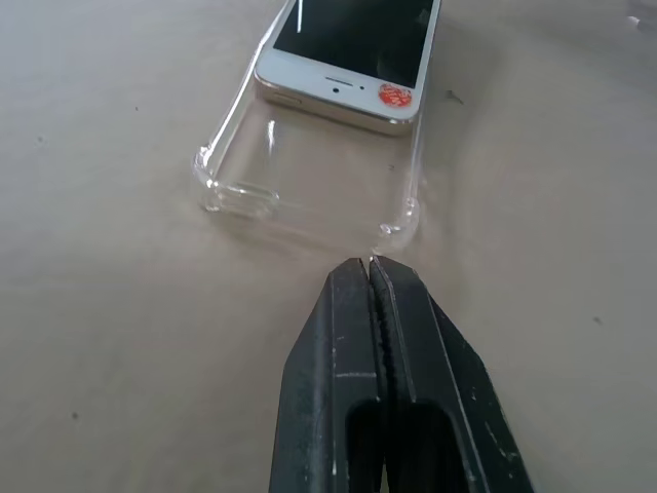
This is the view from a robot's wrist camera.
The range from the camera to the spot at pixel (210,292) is 9.7 cm.
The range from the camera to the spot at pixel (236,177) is 11.4 cm.
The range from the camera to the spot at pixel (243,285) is 10.0 cm.
